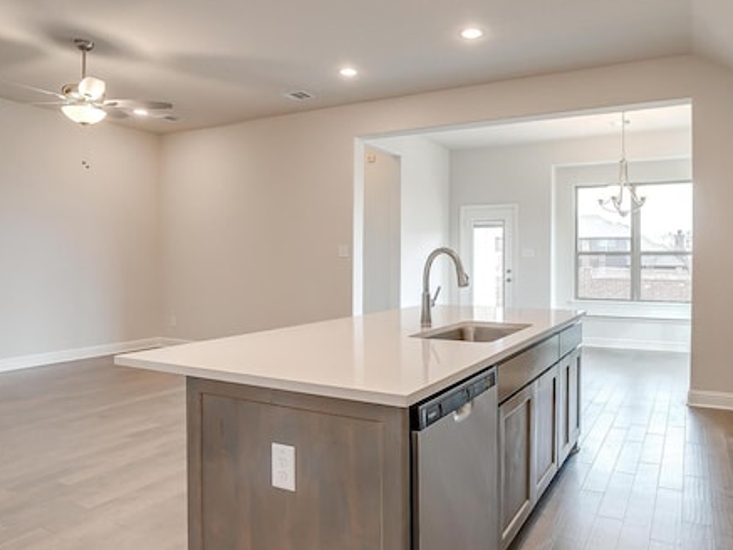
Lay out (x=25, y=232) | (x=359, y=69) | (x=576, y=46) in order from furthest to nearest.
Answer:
1. (x=25, y=232)
2. (x=359, y=69)
3. (x=576, y=46)

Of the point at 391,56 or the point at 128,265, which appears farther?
the point at 128,265

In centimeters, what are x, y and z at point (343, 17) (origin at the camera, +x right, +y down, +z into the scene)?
(-15, -180, 377)

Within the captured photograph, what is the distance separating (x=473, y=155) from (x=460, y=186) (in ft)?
1.74

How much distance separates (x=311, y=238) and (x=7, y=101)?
340 centimetres

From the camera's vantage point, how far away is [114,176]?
7135 mm

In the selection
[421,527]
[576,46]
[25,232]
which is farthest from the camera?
[25,232]

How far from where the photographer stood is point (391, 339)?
2.23m

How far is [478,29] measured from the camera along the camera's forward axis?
12.5 ft

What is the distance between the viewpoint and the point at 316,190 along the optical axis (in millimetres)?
6239

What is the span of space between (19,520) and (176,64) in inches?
144

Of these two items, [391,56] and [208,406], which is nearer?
[208,406]

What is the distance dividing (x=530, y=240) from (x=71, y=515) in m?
6.47

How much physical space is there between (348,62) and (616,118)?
3.50m

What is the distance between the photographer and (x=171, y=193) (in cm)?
756

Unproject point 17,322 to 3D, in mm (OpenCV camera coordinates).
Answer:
(-3687, 506, 6282)

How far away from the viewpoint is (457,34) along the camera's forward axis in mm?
3928

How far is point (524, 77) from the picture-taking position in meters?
4.80

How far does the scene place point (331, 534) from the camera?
1503 millimetres

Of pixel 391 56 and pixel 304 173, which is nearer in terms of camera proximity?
pixel 391 56

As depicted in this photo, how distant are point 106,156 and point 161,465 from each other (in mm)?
4947

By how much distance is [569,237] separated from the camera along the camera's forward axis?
7.66 metres

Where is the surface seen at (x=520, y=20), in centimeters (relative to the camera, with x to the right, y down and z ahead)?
(108, -178, 364)
